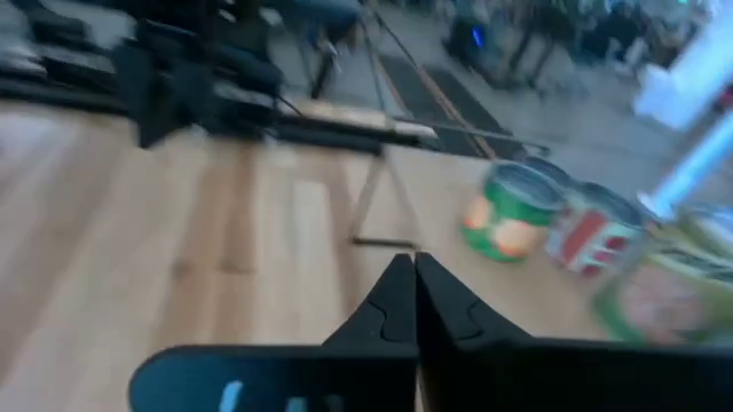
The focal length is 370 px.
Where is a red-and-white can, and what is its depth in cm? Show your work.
Position in the image: (599, 223)
Edge pixels: (570, 270), (615, 193)
Apparent span = sqrt((615 - 570)^2 + (270 - 193)^2) = 89 px
Real span ≈ 7.4 cm
Depth = focal length * real span / apparent span = 370 * 7.4 / 89 = 30.8 cm
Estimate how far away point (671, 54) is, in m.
4.049
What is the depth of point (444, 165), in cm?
40.0
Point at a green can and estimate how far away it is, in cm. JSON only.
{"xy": [512, 210], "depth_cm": 27.2}
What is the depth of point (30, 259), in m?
0.344
